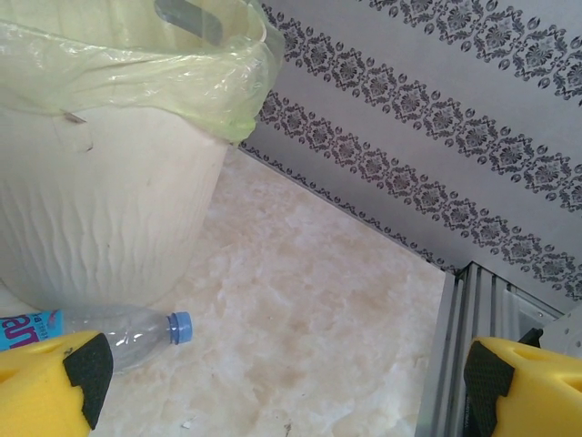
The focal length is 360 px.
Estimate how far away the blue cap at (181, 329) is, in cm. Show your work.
Actual size ≈ 3.0 cm
Endpoints: (179, 313), (183, 342)
Apparent size = √((183 − 179)² + (342 − 313)²) = 29 px
Depth = focal length × actual size / apparent size = 360 × 3.0 / 29 = 37.2 cm
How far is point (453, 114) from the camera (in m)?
0.568
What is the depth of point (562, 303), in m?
0.626
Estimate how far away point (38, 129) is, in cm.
20.9
